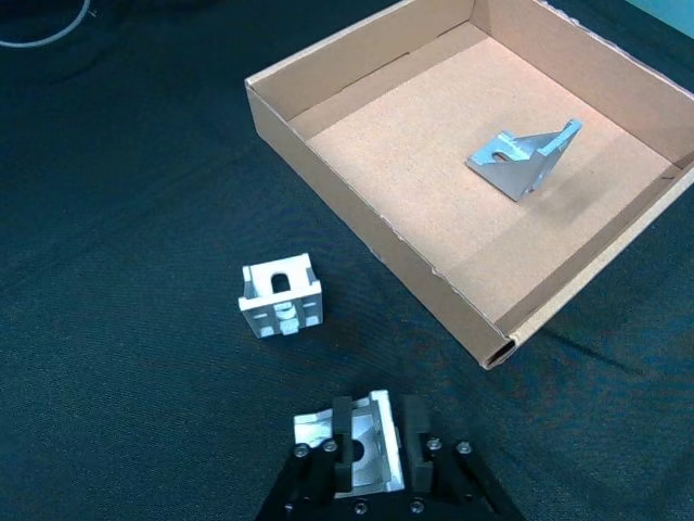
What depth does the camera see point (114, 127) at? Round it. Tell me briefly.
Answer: Somewhere near 27 cm.
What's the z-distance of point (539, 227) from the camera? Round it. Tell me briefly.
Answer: 25 cm, roughly.
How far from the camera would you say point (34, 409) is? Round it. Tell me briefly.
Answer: Maybe 20 cm.
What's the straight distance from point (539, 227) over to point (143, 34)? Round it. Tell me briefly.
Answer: Estimated: 31 cm.
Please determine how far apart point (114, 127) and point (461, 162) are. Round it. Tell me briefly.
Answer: Around 22 cm.
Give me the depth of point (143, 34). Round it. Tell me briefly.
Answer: Depth: 32 cm.
